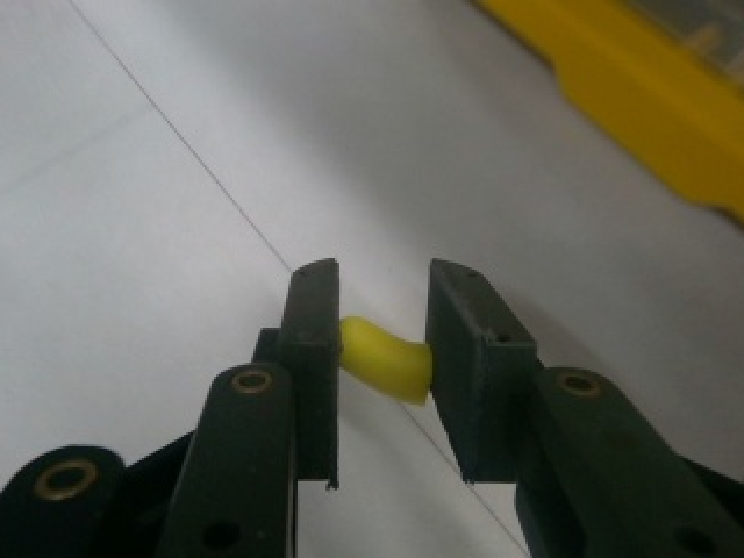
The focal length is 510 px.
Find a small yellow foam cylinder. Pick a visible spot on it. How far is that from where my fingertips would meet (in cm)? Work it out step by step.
Where the fingertips would meet: at (378, 317), depth ≈ 11.2 cm
Small yellow foam cylinder: at (389, 361), depth ≈ 9.3 cm
Forward = object depth − fingertip depth = 9.3 − 11.2 = -1.9 cm
Right of the fingertips ≈ 0.1 cm
Down from the fingertips ≈ 0.7 cm
Straight-line distance = √(forward² + right² + down²) = √((-1.9)² + 0.1² + 0.7²) = 2.0 cm
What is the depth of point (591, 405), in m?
0.067
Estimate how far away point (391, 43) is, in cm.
16.8
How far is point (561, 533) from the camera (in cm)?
6.3
